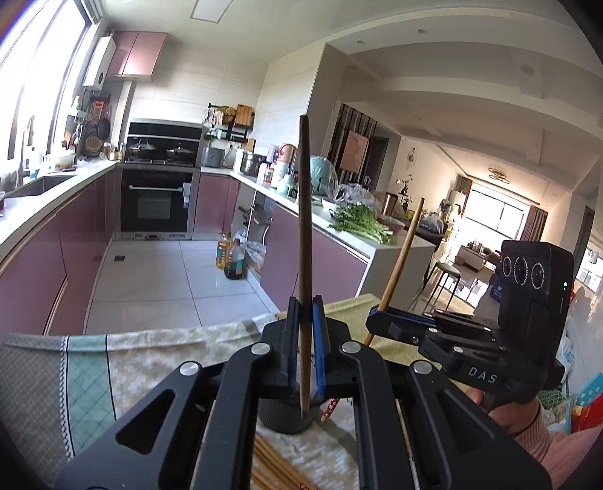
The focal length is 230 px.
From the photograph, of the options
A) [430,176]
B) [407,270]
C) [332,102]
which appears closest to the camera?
[407,270]

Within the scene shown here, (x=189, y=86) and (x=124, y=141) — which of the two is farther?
(x=189, y=86)

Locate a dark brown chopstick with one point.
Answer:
(303, 211)

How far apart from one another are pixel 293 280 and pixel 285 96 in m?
1.849

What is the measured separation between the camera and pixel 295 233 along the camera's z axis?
131.5cm

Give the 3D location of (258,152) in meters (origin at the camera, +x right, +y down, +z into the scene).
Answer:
(-0.515, -1.049, 2.489)

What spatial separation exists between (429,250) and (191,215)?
2219 mm

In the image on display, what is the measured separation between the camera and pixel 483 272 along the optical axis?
3.894 meters

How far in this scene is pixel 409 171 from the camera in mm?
4667

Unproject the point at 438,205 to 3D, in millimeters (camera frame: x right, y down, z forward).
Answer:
(3872, -1076, 5806)

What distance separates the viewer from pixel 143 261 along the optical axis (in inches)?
67.38

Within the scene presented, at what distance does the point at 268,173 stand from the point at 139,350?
73.19 inches

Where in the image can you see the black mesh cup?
(281,420)

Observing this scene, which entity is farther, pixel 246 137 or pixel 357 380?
pixel 246 137

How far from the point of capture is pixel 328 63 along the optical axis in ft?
5.297

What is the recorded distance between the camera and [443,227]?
2.452m

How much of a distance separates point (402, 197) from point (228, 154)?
12.392 feet

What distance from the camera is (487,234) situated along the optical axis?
501.2cm

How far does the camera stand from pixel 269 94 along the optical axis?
233.0 centimetres

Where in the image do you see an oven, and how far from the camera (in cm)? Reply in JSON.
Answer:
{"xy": [158, 204], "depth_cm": 200.0}
